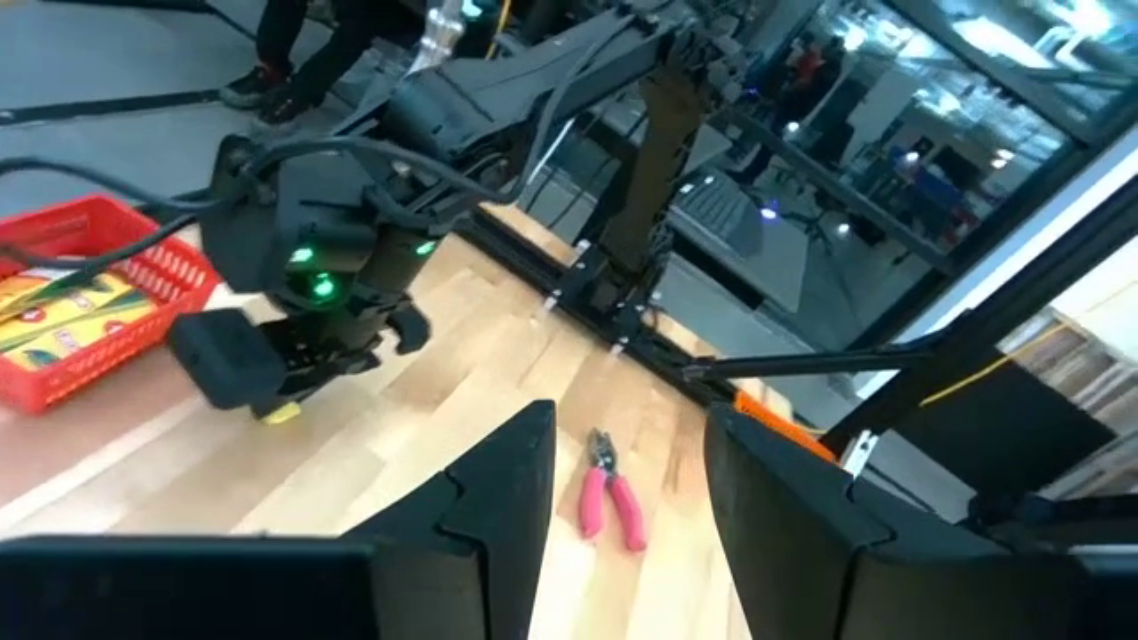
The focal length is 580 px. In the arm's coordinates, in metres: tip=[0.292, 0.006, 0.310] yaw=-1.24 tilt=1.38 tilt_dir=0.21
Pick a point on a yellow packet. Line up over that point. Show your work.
Yellow packet: pixel (41, 352)
Spot straight below the gripper: below the picture
Offset right in the picture ≈ -0.225 m
Offset up in the picture ≈ 0.211 m
Picture right, in the arm's axes = (cos(yaw), sin(yaw)) = (cos(-1.24), sin(-1.24)) = (0.325, -0.946)
Picture up, in the arm's axes = (-sin(yaw), cos(yaw)) = (0.946, 0.325)
Move = offset right · picture right + offset up · picture up = -0.225 · (0.325, -0.946) + 0.211 · (0.946, 0.325) = (0.126, 0.281) m
Target = tip + move = (0.292, 0.006) + (0.126, 0.281) = (0.418, 0.287) m
Length of the move = √(0.126² + 0.281²) = 0.308 m
Lined up before moving (within 0.02 m)? 0.308 ≥ 0.02, so no
